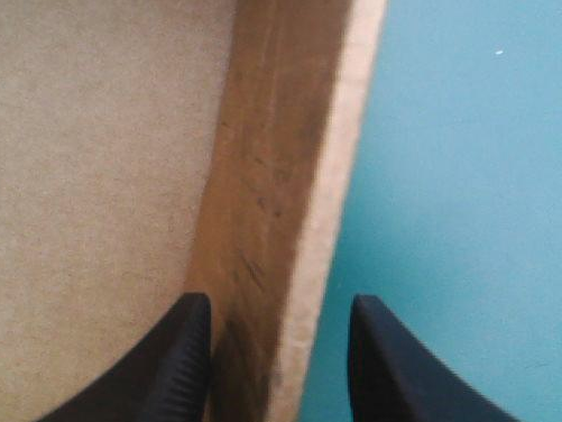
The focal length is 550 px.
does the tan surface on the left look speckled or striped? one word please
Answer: speckled
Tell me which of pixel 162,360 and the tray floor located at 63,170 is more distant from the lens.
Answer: The tray floor located at 63,170.
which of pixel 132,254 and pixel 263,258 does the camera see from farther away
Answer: Pixel 132,254.
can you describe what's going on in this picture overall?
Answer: it's a close-up of a brown wall with a lighter rim, running on a slant between a tan surface on the left and a teal surface on the right. two dark, blurry gripper fingers poke up from the bottom, one on either side of the rim. nothing else is really in view.
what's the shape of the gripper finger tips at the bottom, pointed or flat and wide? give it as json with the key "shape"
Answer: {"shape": "pointed"}
